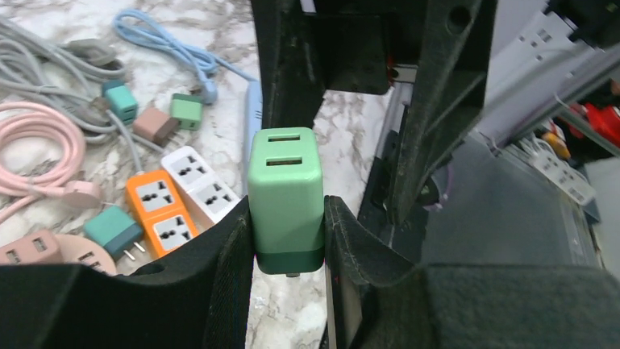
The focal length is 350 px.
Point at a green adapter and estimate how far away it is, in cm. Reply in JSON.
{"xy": [285, 168], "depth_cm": 11.9}
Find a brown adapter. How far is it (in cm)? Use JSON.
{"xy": [155, 125], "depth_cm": 45.5}
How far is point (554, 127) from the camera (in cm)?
104.5
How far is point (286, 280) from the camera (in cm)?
44.5
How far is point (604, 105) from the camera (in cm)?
122.4
